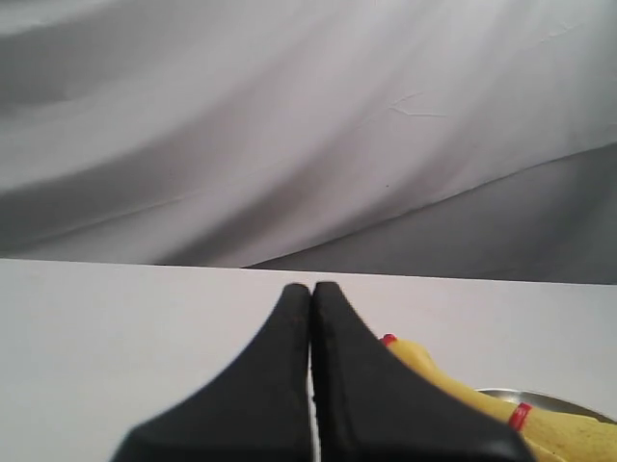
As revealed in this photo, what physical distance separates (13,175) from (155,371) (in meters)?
0.606

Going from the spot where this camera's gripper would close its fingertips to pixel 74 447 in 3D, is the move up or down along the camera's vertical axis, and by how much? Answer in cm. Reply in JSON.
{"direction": "down", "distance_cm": 17.6}

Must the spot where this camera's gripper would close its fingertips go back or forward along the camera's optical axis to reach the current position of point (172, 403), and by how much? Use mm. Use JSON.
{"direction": "forward", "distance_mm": 356}

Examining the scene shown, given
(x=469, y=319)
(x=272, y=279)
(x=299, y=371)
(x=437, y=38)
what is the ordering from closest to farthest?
1. (x=299, y=371)
2. (x=469, y=319)
3. (x=272, y=279)
4. (x=437, y=38)

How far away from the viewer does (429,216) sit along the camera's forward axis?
0.995 metres

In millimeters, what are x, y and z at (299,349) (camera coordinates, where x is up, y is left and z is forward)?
(-25, 1, 83)

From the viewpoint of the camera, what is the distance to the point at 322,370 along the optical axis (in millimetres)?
91

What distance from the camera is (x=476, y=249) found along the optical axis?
1026 millimetres

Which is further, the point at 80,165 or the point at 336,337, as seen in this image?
the point at 80,165

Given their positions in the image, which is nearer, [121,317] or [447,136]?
[121,317]

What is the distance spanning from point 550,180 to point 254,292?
2.172 feet

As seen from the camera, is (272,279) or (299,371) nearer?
(299,371)

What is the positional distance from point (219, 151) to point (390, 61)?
36.4 cm

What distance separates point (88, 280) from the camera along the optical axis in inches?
27.84

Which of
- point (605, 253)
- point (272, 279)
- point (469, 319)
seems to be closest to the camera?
point (469, 319)

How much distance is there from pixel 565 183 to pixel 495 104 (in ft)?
0.757

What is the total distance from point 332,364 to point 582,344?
60.1cm

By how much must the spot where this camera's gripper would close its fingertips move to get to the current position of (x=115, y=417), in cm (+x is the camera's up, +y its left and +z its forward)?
(-16.6, 18.3, 33.5)

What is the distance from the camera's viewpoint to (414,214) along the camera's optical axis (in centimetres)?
99.2

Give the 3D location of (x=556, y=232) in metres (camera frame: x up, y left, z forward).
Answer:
(-0.049, -0.529, 1.013)

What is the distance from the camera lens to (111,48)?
849 millimetres

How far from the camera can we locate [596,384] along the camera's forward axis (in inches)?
19.71

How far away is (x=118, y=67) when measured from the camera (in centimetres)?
86.1

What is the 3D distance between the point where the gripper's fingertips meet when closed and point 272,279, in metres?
0.620

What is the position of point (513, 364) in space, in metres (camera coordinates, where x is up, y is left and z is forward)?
(-0.172, -0.228, 0.529)

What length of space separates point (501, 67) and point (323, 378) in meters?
0.927

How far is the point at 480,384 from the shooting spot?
497 millimetres
